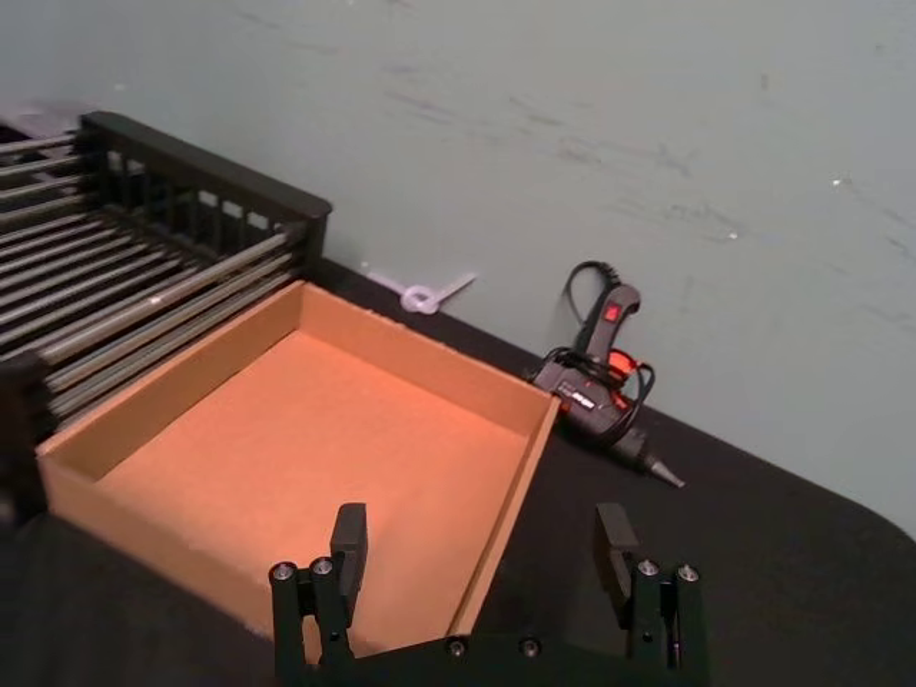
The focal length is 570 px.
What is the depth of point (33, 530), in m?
0.251
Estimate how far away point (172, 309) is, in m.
0.313
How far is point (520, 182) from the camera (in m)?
0.412
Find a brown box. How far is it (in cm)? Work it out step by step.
Location: (215, 471)
Opposite edges: (132, 388), (500, 557)
Apparent size = √((500 - 132)² + (557 - 388)²) = 405 px
True size ≈ 20.0 cm
Distance from the camera = focal length · true size / apparent size = 570 · 20.0 / 405 = 28.1 cm
